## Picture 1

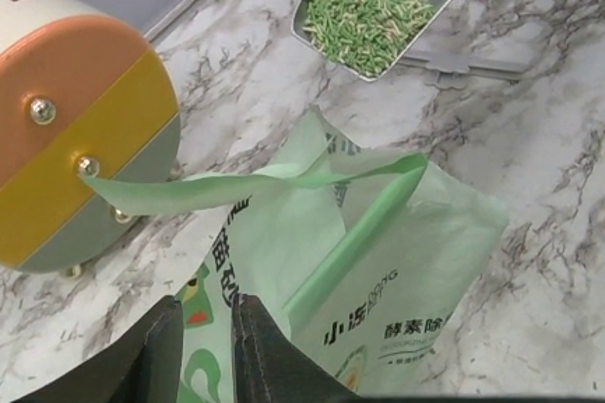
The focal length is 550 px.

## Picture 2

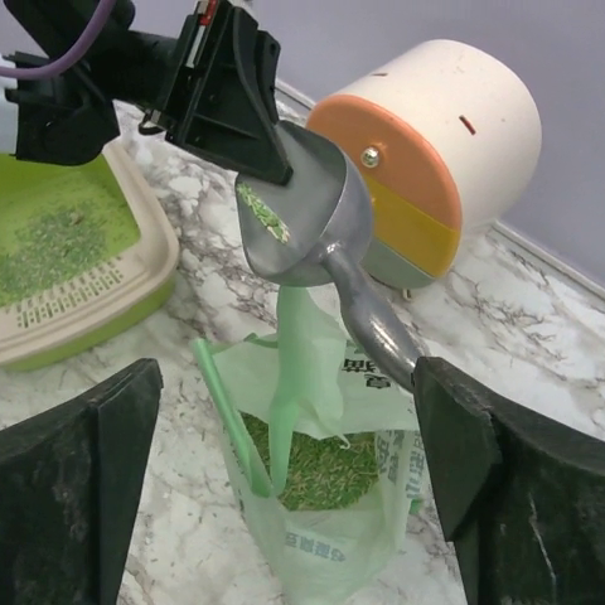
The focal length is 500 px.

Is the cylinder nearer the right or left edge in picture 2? right
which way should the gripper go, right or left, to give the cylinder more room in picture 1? right
